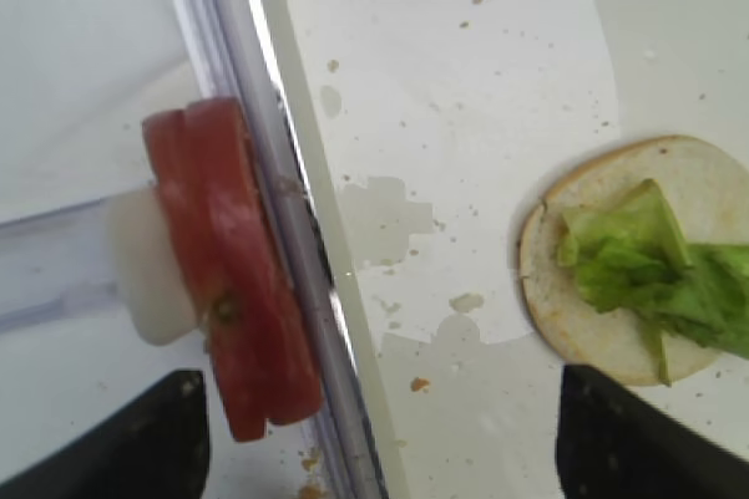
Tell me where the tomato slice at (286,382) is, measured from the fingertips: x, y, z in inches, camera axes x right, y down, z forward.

(-1.0, 0.1, 1.5)

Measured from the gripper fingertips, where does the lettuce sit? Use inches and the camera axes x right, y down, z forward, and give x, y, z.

(3.8, -0.8, 2.5)

